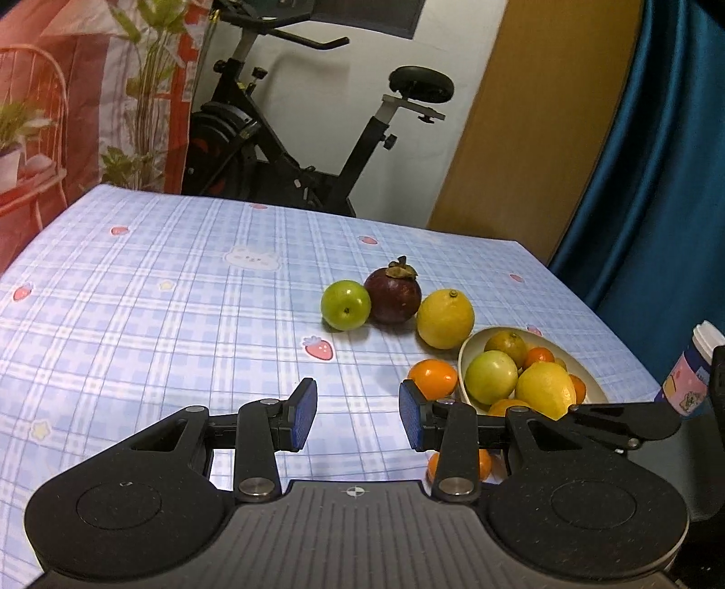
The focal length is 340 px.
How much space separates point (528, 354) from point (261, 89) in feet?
4.270

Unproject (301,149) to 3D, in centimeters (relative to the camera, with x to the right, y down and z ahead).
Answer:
(-23.5, -60.1, 119.4)

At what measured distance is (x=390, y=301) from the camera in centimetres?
29.8

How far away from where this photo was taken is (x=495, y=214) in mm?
671

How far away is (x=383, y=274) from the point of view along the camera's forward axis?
0.307 metres

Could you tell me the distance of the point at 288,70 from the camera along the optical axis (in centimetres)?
103.1

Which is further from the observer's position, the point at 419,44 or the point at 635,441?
the point at 419,44

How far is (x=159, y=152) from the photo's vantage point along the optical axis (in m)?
0.819

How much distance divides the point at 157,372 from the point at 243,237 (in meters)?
0.226

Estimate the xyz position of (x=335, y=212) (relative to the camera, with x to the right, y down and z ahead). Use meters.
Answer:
(-0.088, -0.303, 1.078)

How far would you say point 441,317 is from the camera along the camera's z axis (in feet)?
0.925

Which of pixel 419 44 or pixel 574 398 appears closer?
pixel 574 398

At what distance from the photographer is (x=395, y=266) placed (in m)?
0.309

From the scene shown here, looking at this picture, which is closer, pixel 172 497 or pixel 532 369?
pixel 172 497

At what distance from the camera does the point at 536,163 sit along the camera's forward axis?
0.590m

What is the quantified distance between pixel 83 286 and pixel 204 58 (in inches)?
47.94
